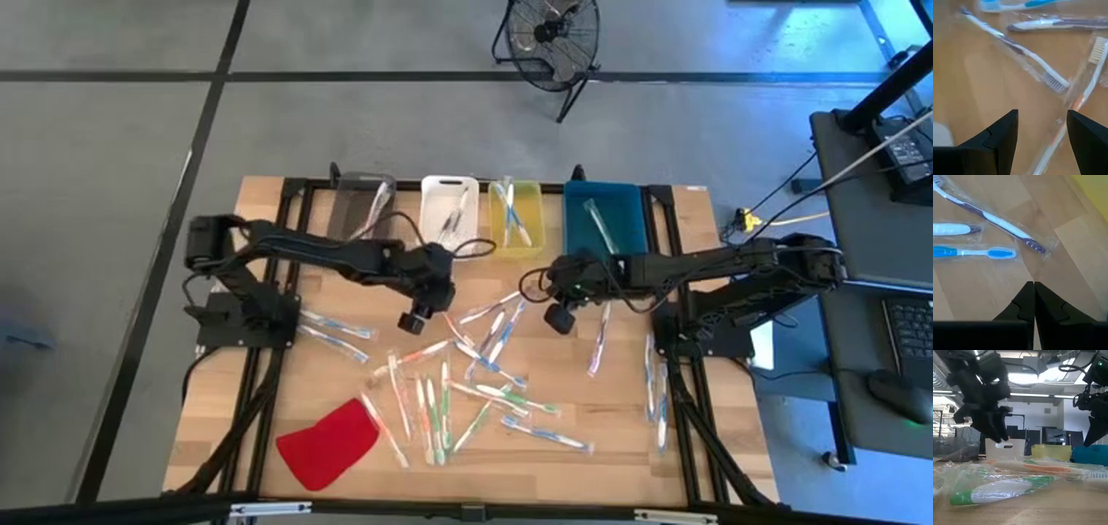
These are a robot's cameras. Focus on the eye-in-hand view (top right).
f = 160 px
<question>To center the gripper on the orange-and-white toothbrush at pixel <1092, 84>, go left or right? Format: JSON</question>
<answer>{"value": "right"}</answer>
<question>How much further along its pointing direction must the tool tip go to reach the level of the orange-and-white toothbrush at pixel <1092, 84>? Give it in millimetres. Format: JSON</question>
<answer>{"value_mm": 54}</answer>
